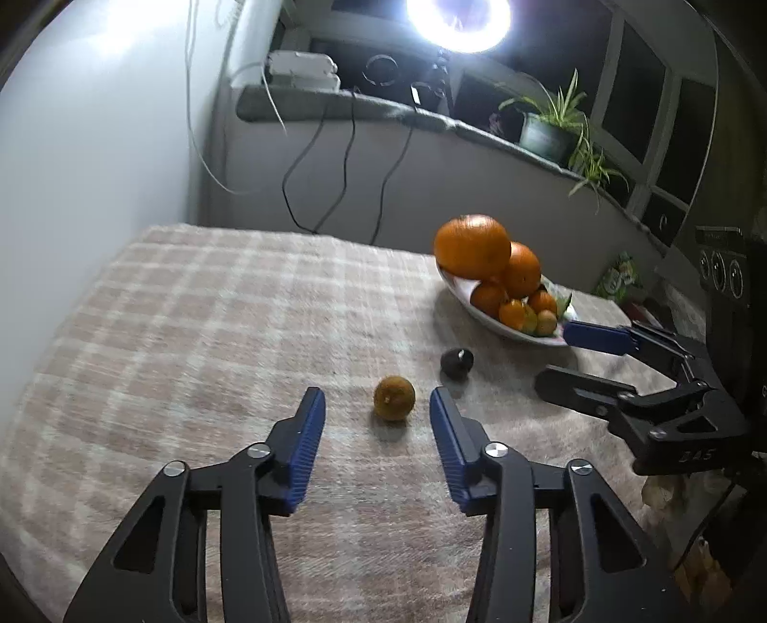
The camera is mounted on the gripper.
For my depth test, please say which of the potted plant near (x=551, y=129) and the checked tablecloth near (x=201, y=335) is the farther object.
the potted plant
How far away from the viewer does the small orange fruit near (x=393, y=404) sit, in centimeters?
16.6 centimeters
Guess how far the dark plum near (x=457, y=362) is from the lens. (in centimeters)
20.9 centimeters
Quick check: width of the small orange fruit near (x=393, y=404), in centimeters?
2.5 centimeters
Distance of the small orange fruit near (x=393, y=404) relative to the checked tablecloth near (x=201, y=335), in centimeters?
14.3 centimeters
